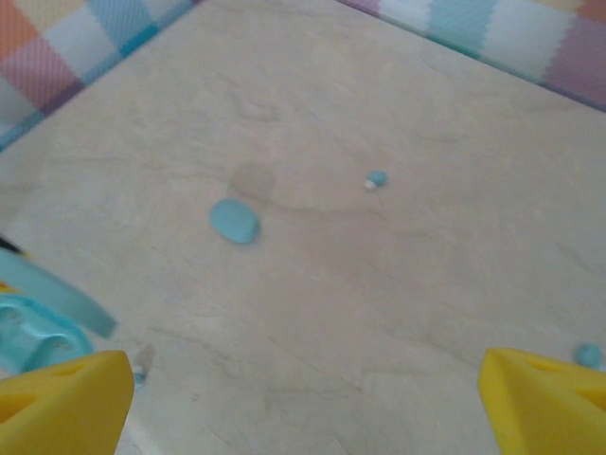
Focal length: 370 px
Would the larger light blue oval disc turn out too wide for fingers spreading to 83 millimeters?
No
If the robot picked up the larger light blue oval disc, would it need to carry it left or right to reach the earbud?
Right
